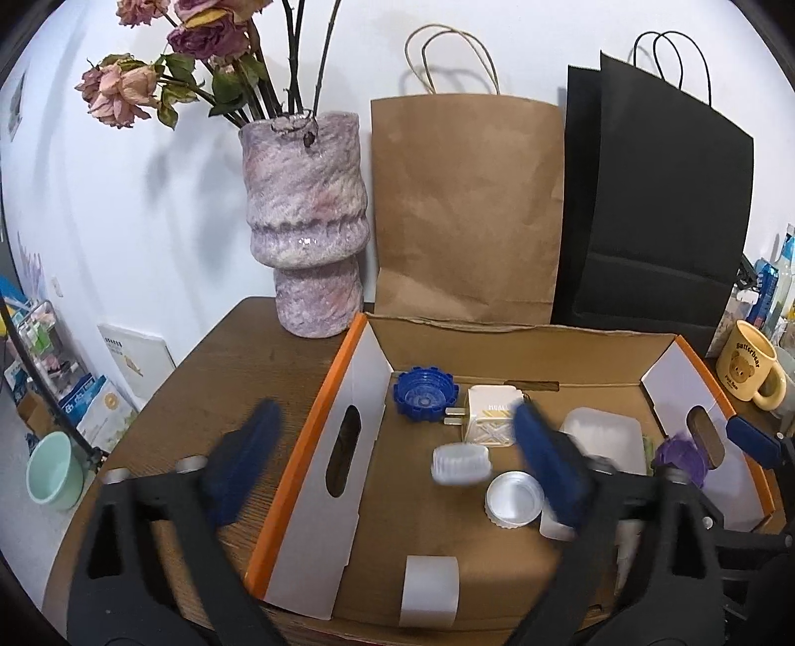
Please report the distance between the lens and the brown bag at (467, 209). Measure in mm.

about 282 millimetres

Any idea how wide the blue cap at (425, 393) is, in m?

about 0.052 metres

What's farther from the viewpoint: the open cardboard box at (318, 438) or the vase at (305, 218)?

the vase

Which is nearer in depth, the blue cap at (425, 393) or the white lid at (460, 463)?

the white lid

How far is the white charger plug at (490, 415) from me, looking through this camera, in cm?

about 19.5 centimetres

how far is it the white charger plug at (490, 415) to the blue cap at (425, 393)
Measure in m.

about 0.060 metres

